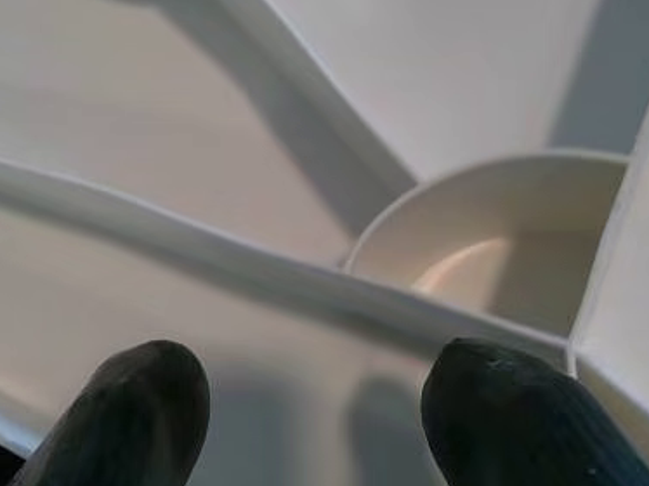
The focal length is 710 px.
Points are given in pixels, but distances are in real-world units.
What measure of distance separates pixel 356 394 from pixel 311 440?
1.2 cm

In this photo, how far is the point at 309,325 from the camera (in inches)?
5.46

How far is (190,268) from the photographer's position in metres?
0.15

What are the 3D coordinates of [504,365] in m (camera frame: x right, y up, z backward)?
(0.021, -0.015, -0.087)

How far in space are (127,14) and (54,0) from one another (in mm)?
33

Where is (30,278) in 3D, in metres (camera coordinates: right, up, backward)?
(-0.071, -0.009, -0.165)

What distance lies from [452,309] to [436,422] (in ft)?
0.10

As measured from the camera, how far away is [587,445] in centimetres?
6.8

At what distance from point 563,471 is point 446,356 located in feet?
0.10

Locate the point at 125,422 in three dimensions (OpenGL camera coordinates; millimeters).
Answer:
(-21, -19, -74)

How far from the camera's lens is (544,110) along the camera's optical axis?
0.497 feet

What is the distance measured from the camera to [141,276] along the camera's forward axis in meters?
0.16

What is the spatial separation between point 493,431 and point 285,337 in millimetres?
64

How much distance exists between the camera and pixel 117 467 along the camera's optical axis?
0.218 ft

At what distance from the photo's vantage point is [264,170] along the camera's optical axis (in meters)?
0.17

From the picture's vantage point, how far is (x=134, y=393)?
0.259 ft

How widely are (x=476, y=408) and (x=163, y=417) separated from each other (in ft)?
0.12

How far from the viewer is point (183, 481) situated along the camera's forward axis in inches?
3.52
